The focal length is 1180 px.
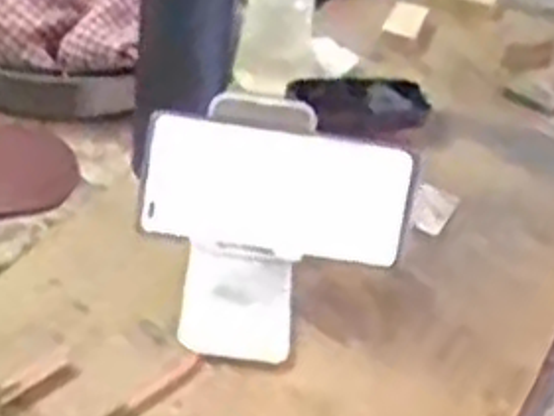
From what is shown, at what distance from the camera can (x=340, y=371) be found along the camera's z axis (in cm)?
70.9

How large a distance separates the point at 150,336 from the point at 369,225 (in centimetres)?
15.2

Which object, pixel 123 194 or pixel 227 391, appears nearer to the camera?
pixel 227 391

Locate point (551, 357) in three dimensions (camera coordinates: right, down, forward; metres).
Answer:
(0.175, 0.095, 0.764)

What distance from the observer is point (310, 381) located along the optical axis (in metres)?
0.70

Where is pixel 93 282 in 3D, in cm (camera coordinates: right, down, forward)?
(-11.7, 4.8, 75.0)

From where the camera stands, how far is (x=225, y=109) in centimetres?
71.8

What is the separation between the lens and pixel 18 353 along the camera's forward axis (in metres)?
0.69

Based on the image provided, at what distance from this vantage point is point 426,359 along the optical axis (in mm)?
753

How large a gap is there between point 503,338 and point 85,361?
11.19 inches

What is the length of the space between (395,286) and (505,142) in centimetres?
27.0

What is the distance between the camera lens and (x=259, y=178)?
2.377ft

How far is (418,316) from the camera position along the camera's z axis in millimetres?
772

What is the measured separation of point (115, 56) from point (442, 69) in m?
0.31

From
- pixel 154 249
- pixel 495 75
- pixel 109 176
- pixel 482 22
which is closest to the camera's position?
pixel 154 249

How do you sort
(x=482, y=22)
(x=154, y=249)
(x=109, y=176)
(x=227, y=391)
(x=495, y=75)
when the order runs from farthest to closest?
(x=482, y=22), (x=495, y=75), (x=109, y=176), (x=154, y=249), (x=227, y=391)

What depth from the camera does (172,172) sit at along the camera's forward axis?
71.8cm

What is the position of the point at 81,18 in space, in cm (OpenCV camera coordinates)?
(-15.6, -15.1, 92.9)

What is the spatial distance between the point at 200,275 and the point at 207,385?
11.2cm

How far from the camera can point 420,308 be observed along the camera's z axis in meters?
0.77

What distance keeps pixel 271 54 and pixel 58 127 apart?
0.598 feet

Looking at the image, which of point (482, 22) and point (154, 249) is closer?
point (154, 249)

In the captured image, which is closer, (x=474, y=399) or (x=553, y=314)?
(x=474, y=399)
